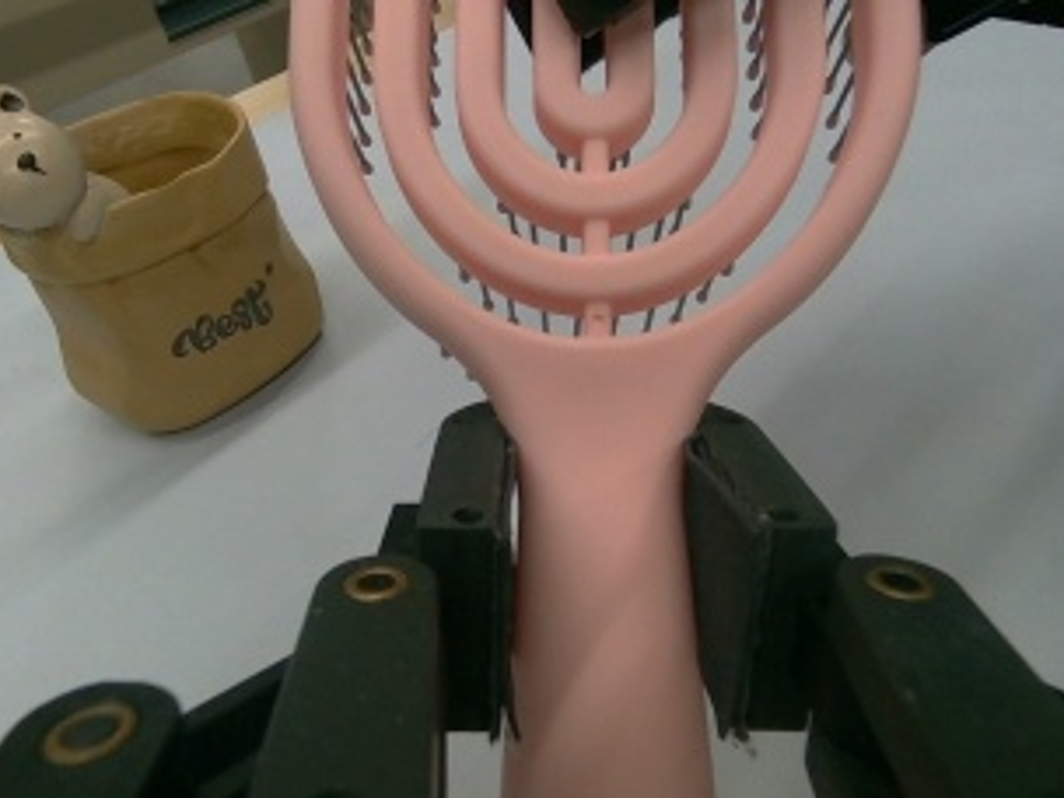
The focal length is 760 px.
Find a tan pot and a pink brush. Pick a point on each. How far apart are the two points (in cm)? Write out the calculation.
Tan pot: pixel (180, 299), depth ≈ 21.8 cm
Pink brush: pixel (600, 386), depth ≈ 8.1 cm
Offset across the image ≈ 10.9 cm
Depth offset = 21.8 - 8.1 = 13.7 cm
Straight-line distance = √(offset across the image² + depth offset²) = √(10.9² + 13.7²) = 17.5 cm
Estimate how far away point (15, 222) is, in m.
0.184
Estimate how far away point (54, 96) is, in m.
1.270
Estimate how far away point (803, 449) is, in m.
0.211
